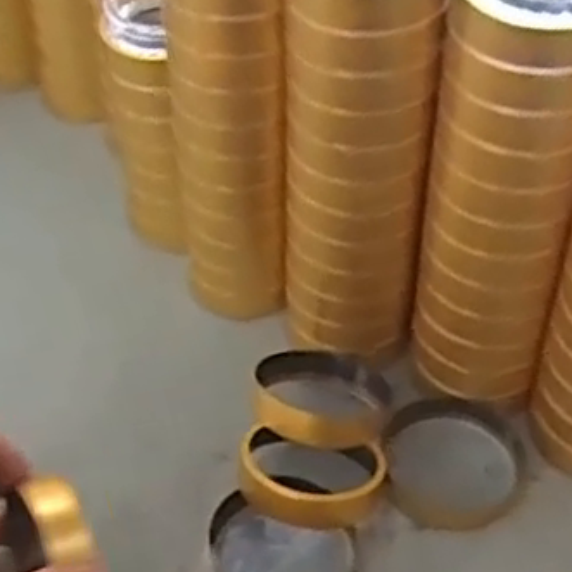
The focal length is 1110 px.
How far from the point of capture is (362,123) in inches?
19.65

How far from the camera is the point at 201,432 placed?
0.59m

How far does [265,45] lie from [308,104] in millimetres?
40

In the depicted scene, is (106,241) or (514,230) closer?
(514,230)

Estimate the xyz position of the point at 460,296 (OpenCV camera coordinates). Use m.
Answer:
(0.083, 0.005, 0.539)

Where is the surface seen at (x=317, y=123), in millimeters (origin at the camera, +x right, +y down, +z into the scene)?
(13, -72, 507)

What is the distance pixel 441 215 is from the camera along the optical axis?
512 mm

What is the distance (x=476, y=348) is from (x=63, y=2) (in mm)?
357

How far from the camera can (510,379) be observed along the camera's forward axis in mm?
558

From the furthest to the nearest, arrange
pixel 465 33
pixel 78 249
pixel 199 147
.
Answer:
pixel 78 249, pixel 199 147, pixel 465 33

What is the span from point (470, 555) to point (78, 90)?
418 mm

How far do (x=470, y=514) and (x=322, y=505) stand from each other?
77 mm

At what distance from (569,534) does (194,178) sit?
0.844 feet

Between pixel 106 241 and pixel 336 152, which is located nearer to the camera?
pixel 336 152

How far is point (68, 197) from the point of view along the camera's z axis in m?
0.76

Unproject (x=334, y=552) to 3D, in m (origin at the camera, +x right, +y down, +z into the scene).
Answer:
(0.023, 0.128, 0.531)

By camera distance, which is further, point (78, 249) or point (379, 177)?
point (78, 249)

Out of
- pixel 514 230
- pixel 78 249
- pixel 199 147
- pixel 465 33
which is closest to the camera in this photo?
pixel 465 33

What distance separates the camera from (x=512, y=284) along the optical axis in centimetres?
52.5

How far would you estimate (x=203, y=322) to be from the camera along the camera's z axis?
66.1cm

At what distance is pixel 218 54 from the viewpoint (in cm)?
51.6

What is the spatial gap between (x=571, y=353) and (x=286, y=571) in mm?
167

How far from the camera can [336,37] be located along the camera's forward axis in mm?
469
